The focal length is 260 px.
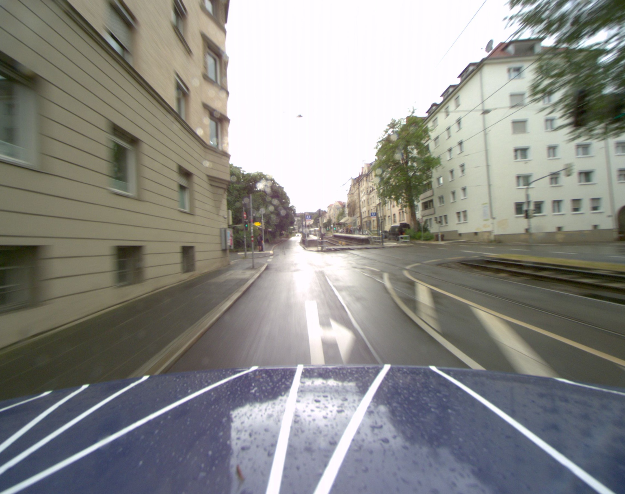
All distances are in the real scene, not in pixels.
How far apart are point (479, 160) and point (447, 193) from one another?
7.13 m

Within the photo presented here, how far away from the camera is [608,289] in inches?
274

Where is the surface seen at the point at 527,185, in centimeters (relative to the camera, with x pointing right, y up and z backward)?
(2117, 609, -2636)

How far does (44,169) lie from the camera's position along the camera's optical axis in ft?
12.9

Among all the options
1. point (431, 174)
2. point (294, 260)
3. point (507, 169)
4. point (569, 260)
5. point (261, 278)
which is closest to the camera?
point (261, 278)

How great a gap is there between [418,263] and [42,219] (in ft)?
41.2

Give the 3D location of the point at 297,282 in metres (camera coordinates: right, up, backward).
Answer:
(-0.54, -1.20, -8.76)

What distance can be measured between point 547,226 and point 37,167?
35272 millimetres

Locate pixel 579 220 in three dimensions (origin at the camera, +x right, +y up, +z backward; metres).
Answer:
(25.86, 2.58, -26.26)

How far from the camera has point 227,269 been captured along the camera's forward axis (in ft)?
39.0

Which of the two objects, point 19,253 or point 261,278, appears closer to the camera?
point 19,253

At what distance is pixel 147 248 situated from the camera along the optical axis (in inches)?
257

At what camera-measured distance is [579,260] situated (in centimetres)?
1171

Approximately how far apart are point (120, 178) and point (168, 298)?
3.29 m

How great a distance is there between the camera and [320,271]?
11284 millimetres

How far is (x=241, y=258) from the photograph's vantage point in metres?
20.5

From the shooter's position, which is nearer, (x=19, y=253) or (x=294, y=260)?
(x=19, y=253)

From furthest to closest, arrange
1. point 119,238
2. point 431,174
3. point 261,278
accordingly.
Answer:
point 431,174 → point 261,278 → point 119,238

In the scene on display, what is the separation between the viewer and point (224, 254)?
40.9ft

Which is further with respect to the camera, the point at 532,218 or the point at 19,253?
the point at 532,218

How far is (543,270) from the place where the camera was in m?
9.36

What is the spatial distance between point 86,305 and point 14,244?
64.9 inches

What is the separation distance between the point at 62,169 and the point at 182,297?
12.2 ft
